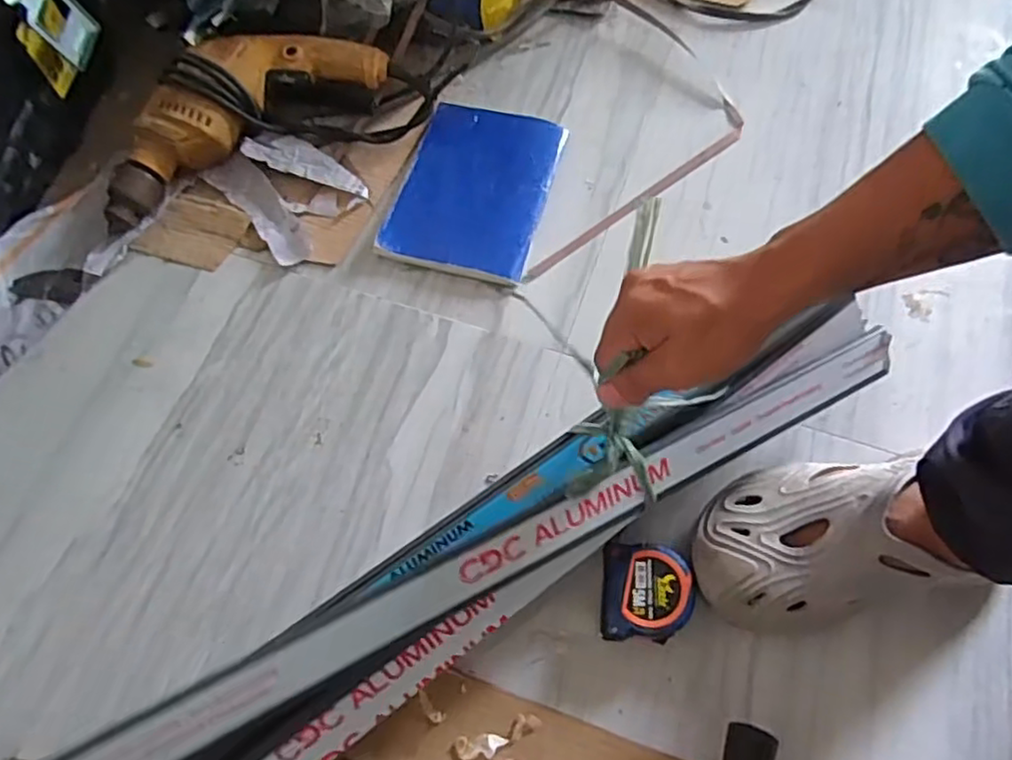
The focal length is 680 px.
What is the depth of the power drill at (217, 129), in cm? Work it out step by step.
Edges: (105, 216), (388, 55)
Physical size: about 33.2 cm
Size in pixels = sqrt((388 - 105)^2 + (216 - 55)^2) = 326 px
Distance = focal length * physical size / size in pixels = 680 * 33.2 / 326 = 69.3 cm
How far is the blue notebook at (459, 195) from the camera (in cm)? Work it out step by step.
Edges: (495, 110), (442, 270)
Physical size: about 16.8 cm
Size in pixels = sqrt((495 - 442)^2 + (270 - 110)^2) = 169 px
Distance = focal length * physical size / size in pixels = 680 * 16.8 / 169 = 67.6 cm
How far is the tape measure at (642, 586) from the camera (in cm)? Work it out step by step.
Edges: (656, 544), (656, 642)
Physical size: about 7.3 cm
Size in pixels = 642 - 544 = 98 px
Distance = focal length * physical size / size in pixels = 680 * 7.3 / 98 = 50.7 cm
